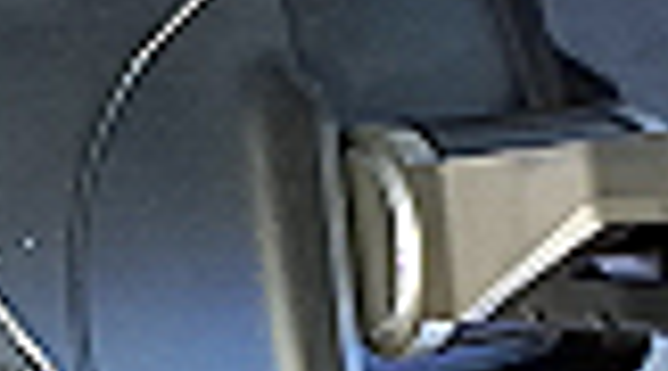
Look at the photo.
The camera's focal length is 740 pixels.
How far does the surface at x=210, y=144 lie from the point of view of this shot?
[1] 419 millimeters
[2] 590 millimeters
[1] 419 millimeters
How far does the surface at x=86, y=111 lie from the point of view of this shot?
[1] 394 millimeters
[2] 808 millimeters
[1] 394 millimeters
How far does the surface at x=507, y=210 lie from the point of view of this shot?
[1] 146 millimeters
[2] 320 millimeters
[2] 320 millimeters
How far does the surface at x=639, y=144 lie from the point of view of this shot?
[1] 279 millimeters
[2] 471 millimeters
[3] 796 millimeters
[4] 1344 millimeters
[1] 279 millimeters
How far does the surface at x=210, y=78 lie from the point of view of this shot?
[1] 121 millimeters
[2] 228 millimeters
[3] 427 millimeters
[3] 427 millimeters
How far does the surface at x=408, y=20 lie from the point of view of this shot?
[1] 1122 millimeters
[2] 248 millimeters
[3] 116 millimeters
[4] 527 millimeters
[4] 527 millimeters
